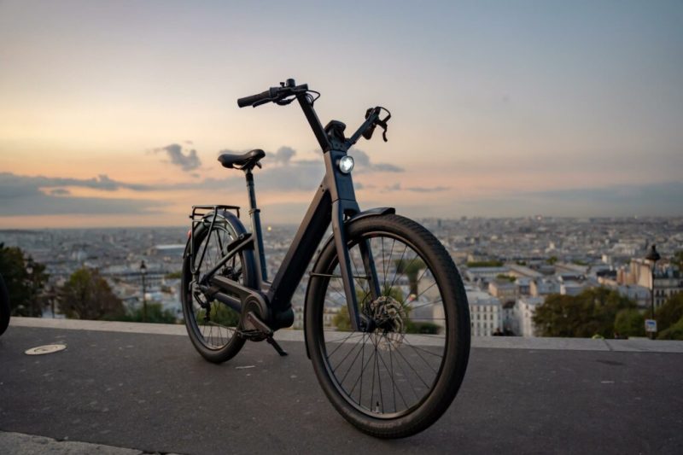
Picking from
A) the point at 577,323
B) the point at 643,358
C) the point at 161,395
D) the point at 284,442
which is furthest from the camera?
the point at 577,323

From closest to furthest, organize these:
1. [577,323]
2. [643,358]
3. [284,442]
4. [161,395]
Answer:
[284,442] → [161,395] → [643,358] → [577,323]

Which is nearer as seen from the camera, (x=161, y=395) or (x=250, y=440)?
(x=250, y=440)

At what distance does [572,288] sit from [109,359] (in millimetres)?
76098

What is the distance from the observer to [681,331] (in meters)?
37.2

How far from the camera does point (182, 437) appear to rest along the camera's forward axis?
2.15 metres

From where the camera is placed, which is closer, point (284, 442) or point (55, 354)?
point (284, 442)

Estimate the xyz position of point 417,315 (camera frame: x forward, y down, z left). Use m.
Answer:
(2.55, 0.43, -0.37)

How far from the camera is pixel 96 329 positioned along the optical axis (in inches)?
177

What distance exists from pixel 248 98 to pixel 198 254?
1.43m

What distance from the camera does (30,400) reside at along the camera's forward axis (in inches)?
105

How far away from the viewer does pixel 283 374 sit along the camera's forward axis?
3.03m

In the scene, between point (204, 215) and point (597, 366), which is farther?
point (204, 215)

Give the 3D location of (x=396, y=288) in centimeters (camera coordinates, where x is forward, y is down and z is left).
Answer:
(252, 29, -26)

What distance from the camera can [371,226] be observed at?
2148 millimetres

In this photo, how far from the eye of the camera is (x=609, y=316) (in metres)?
56.0

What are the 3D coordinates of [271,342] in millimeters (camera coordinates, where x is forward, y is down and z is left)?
(3121, 682, 417)

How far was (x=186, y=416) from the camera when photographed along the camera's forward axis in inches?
94.6

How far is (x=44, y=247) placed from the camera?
76062 mm

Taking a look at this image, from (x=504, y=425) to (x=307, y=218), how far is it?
124 centimetres

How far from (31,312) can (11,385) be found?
100ft

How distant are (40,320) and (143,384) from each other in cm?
268

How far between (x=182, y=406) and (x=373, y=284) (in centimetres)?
113
